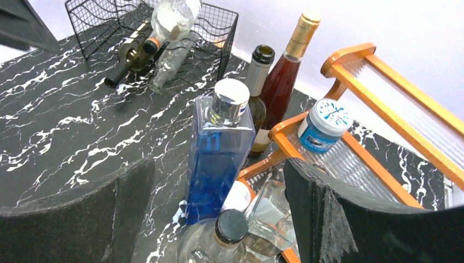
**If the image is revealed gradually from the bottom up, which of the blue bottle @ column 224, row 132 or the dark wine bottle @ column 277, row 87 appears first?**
the blue bottle

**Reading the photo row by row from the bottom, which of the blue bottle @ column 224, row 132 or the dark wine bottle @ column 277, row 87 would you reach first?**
the blue bottle

